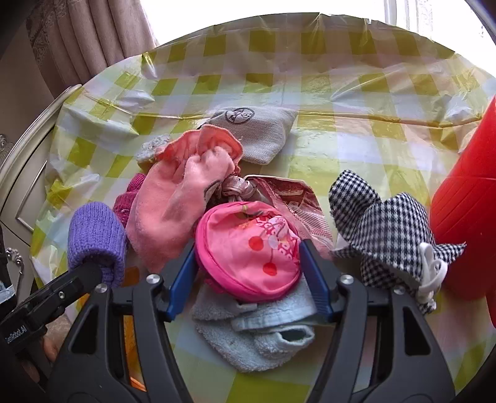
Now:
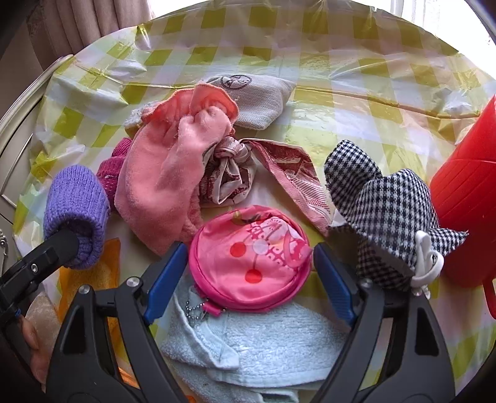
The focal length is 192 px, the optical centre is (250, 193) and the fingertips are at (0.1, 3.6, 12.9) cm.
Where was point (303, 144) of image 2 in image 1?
[306, 174]
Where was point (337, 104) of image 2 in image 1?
[339, 128]
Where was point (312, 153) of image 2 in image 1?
[315, 183]
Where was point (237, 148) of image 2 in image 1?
[242, 186]
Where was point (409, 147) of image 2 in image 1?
[411, 164]
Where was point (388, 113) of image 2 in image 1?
[390, 131]
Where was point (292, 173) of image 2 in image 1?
[295, 204]
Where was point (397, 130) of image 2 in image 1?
[399, 148]
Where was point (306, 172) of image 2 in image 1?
[309, 202]
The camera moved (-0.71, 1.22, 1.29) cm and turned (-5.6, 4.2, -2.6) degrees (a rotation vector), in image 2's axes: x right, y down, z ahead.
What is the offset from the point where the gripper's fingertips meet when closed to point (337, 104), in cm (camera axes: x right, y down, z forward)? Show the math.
Same point in image 1: (339, 128)
Lens distortion: too large to triangulate
Depth by eye: about 22.1 cm
Right of the camera: about 11.7 cm
Down from the camera: about -12.1 cm
Offset = (right, down, depth) - fingertips = (11.7, -12.1, 22.1) - (0.1, 3.6, 12.9) = (11.6, -15.7, 9.2) cm
Is that point where the fingertips would close? no
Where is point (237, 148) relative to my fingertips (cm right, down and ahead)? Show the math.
Same point in image 1: (242, 186)
Lens distortion: too large to triangulate
Depth by eye: about 14.6 cm
Right of the camera = (x - centre x) * depth / focal length = (237 - 250) * 14.6 / 192 = -1.0 cm
Down from the camera = (y - centre y) * depth / focal length = (148 - 193) * 14.6 / 192 = -3.4 cm
Offset = (right, down, depth) - fingertips = (-1.0, -3.4, 14.6) - (0.1, 3.6, 12.9) = (-1.1, -7.0, 1.7) cm
Is that point where the fingertips would close? no
